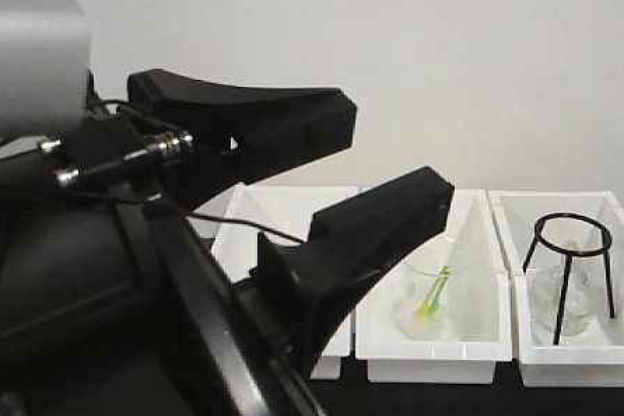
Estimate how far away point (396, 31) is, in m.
0.84
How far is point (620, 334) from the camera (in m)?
0.78
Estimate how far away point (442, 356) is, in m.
0.68
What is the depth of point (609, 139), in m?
0.90
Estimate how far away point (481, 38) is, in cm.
84.1
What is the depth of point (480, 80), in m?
0.86
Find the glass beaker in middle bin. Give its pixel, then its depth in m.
(435, 318), 0.805 m
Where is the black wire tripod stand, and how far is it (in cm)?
(537, 238), 86.2 cm
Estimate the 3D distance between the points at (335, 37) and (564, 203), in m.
0.35
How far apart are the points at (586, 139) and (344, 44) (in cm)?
33.6
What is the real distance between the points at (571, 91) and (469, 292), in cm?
28.1
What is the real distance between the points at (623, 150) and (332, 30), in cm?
41.0
